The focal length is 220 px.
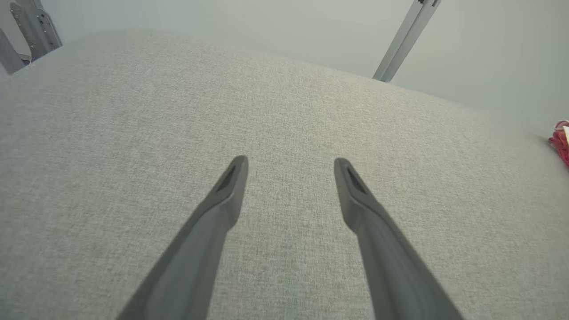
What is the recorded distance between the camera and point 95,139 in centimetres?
16.6

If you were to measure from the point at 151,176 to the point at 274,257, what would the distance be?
0.103 meters

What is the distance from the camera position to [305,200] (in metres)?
0.168

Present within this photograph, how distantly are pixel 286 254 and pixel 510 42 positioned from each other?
798mm

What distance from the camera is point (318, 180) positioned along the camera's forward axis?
0.183 metres

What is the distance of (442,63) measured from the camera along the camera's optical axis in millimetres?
596

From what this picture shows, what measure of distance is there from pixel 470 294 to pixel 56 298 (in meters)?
0.259

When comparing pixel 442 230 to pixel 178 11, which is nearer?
pixel 442 230

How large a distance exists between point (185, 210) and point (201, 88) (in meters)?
0.140

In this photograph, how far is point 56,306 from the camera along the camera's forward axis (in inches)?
3.97

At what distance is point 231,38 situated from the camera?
55.1 centimetres

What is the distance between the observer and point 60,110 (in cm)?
17.8

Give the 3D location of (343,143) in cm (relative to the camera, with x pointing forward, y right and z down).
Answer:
(22.0, 6.0, -0.9)

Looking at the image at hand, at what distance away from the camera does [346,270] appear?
14.3 cm

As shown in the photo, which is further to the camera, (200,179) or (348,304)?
(200,179)

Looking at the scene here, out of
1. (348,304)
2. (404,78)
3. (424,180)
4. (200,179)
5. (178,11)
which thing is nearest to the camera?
(348,304)

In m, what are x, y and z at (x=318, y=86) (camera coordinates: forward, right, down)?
(0.289, 0.047, -0.087)

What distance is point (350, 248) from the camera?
153mm

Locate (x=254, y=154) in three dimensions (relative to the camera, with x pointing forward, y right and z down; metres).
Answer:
(0.187, -0.024, 0.001)

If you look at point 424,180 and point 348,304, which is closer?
point 348,304

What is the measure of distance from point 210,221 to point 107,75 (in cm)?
23.8

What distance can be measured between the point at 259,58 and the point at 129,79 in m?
0.162

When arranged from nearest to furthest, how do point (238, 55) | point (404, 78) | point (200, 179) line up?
point (200, 179) → point (238, 55) → point (404, 78)
